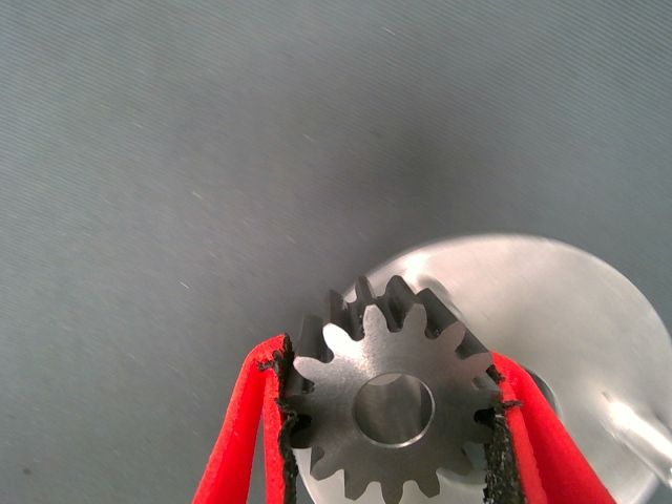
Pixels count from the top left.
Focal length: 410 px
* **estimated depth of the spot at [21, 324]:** 13.4 cm
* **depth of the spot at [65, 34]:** 11.6 cm
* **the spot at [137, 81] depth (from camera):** 11.9 cm
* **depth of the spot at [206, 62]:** 11.9 cm
